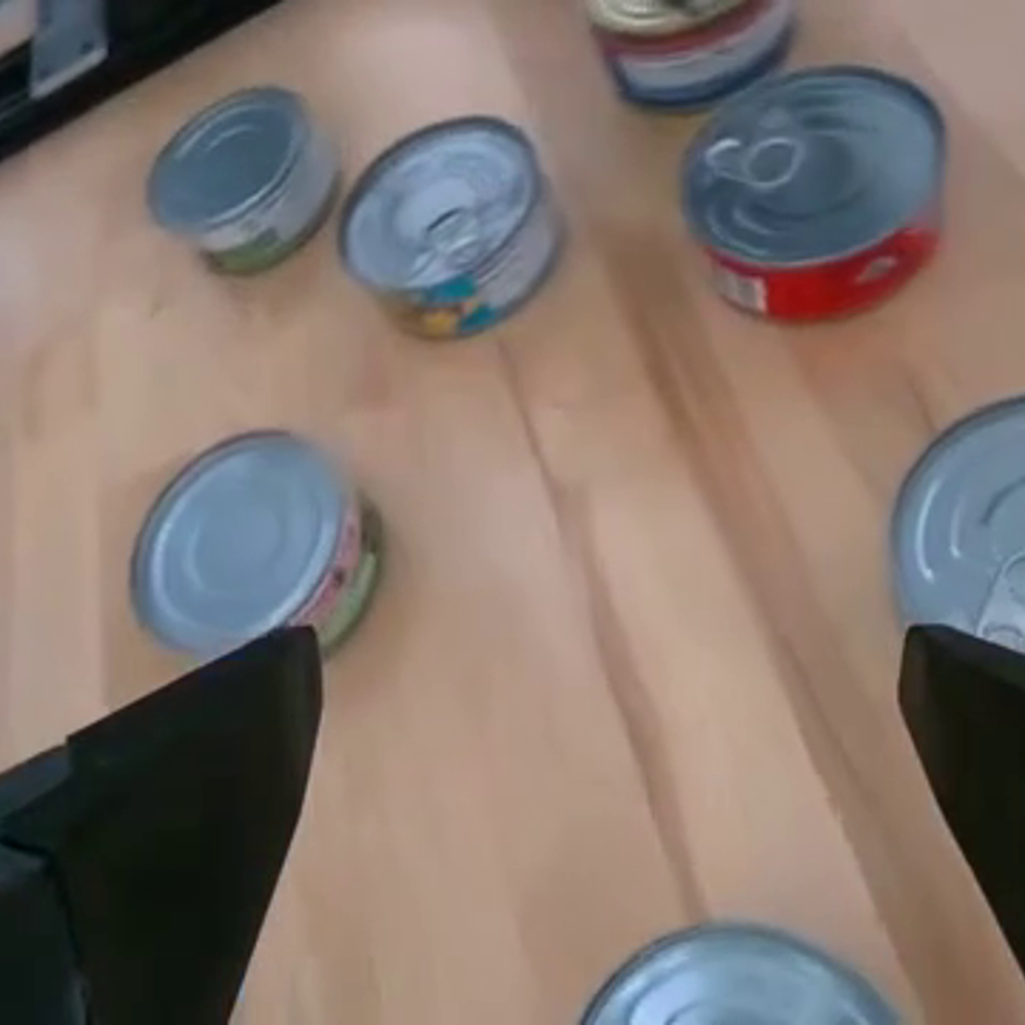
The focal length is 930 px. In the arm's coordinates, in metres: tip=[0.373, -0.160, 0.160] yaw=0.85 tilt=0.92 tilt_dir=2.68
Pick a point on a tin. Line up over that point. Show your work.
Tin: at (730, 978)
Where the gripper would land: (762, 887)
Error right in the image ≈ -0.007 m
Error up in the image ≈ -0.024 m
Image right, in the arm's axes = (cos(yaw), sin(yaw)) = (cos(0.85), sin(0.85)) = (0.660, 0.751)
Image up, in the arm's axes = (-sin(yaw), cos(yaw)) = (-0.751, 0.660)
Move = error right · image right + error up · image up = -0.007 · (0.660, 0.751) + (-0.024) · (-0.751, 0.660) = (0.013, -0.021) m
Target = tip + move = (0.373, -0.160) + (0.013, -0.021) = (0.386, -0.181) m
Distance to move = √(0.013² + (-0.021)²) = 0.025 m
Lined up already (within 0.02 m)? 0.025 ≥ 0.02, so no
